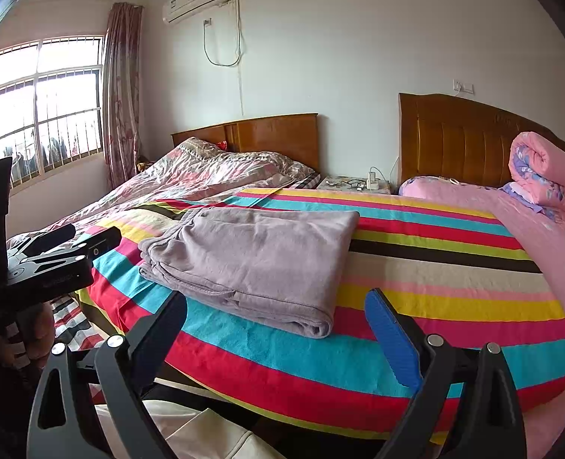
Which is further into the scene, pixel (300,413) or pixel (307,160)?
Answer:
pixel (307,160)
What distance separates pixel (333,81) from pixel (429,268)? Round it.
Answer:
1.6 m
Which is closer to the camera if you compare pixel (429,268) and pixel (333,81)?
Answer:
pixel (429,268)
